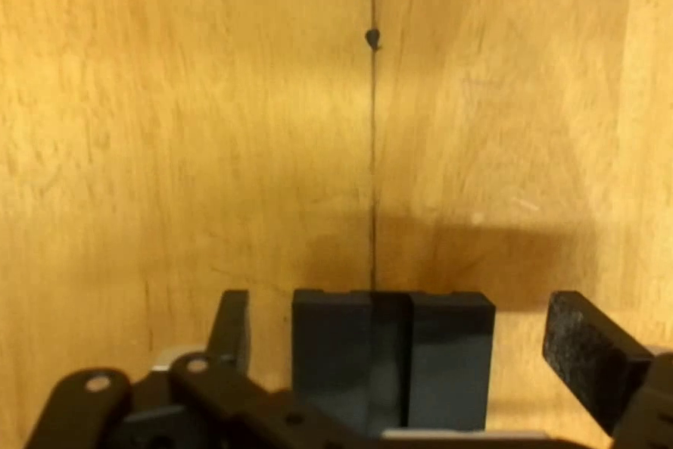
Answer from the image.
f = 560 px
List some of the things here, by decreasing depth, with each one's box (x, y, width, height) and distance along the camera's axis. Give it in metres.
- black rectangular block: [291, 290, 81, 142], 0.173 m
- black rectangular block: [407, 292, 88, 138], 0.171 m

